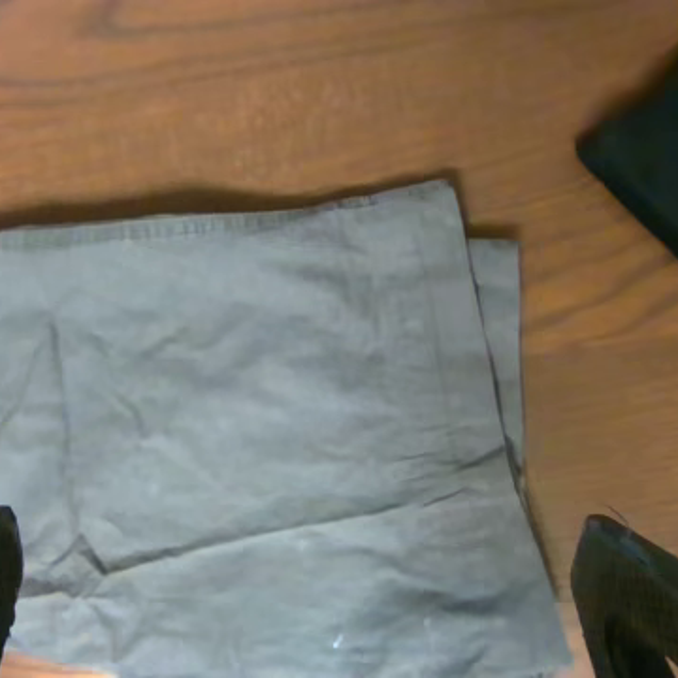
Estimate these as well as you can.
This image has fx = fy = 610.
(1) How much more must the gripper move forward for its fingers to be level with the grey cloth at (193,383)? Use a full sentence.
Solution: Along the tool axis, the grey cloth at (193,383) sits beyond the tool tip by 268 millimeters.
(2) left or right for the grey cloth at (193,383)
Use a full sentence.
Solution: To line up with the grey cloth at (193,383), the gripper must shift left.
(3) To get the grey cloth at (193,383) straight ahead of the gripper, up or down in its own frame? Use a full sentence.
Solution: To aim directly at the grey cloth at (193,383), the end effector must shift, in its own frame, down.
